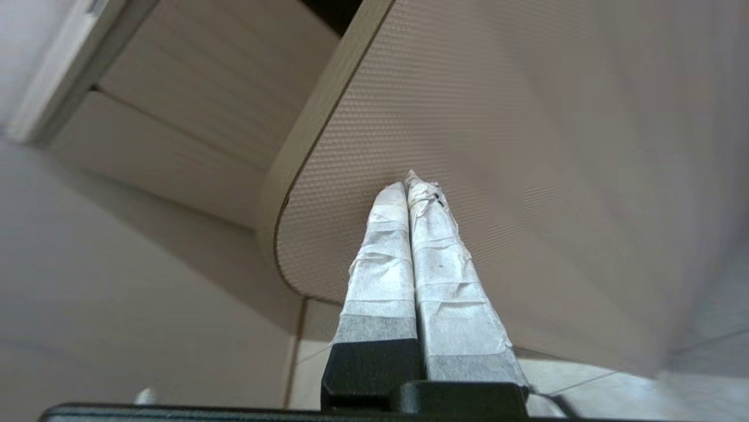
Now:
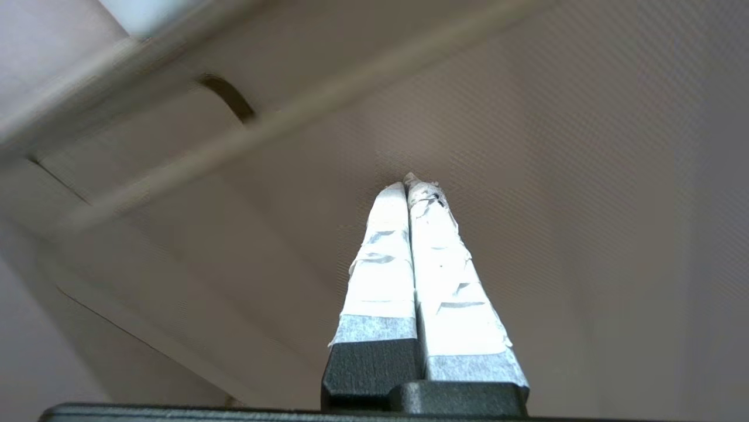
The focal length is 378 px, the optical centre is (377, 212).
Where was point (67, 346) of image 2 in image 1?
[167, 254]
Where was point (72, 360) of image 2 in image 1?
[176, 263]
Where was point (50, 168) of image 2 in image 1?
[103, 84]
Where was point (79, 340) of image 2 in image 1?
[173, 247]
